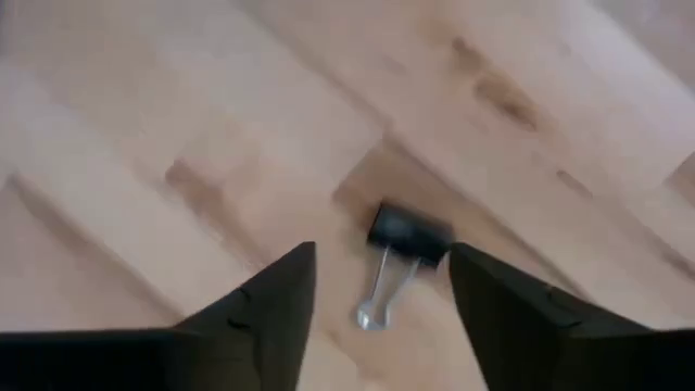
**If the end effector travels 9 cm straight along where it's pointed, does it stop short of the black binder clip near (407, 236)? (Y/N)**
N

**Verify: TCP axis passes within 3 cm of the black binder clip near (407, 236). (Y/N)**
Y

